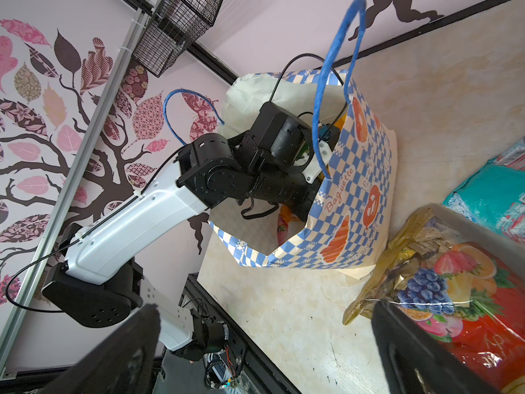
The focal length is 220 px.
gripper pushed 10 centimeters where it points... still short of the teal packet at [524, 196]?
A. Yes
B. No
A.
How far in front of the tool tip does the fruit-candy packet at [452, 286] sit along the gripper's pointing direction, ignoring sideways offset?
A. 22 centimeters
B. 11 centimeters
B.
How far should you strafe to line up with the teal packet at [524, 196]?
A. right: 30 centimeters
B. left: 30 centimeters
A.
If I'm looking through this camera, how far away is the blue-and-white checked paper bag at [363, 163]?
A. 13 centimeters
B. 27 centimeters
C. 6 centimeters
B.
